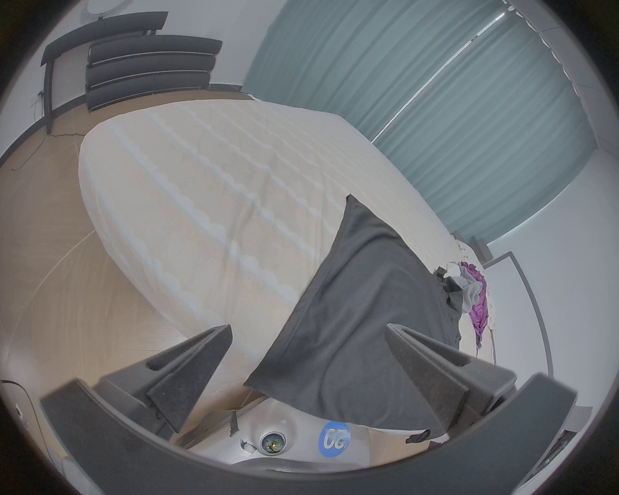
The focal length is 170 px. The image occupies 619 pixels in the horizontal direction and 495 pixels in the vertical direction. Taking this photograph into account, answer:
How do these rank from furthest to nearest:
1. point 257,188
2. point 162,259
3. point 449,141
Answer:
point 449,141, point 257,188, point 162,259

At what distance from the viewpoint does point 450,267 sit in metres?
0.609

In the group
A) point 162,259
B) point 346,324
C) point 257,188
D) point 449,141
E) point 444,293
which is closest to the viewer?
point 162,259

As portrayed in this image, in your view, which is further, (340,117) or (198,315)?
(340,117)

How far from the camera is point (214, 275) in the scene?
0.537 feet

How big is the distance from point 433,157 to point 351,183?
4.558 ft

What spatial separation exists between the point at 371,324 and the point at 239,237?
0.748ft

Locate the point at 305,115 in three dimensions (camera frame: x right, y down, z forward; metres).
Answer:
(-0.017, -0.594, 0.633)

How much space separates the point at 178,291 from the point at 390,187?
809 millimetres

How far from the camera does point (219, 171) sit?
0.227m

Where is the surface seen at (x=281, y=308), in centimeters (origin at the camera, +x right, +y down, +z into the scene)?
(-3.2, 7.1, 18.6)

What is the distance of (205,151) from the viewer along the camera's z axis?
0.230 m

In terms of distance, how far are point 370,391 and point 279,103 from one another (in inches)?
88.51

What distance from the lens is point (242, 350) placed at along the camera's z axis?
5.98 inches

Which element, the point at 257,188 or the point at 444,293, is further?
the point at 444,293

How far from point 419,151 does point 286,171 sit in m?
1.546

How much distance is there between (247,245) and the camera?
201 mm

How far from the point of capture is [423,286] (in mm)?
390

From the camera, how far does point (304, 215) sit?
28.2cm

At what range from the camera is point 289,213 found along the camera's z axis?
26.5cm

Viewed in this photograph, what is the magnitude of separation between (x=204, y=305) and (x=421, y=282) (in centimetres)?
47.7

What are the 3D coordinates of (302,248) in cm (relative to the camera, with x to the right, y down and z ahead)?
(-0.9, 0.2, 24.6)

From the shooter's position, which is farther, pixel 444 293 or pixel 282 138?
pixel 444 293
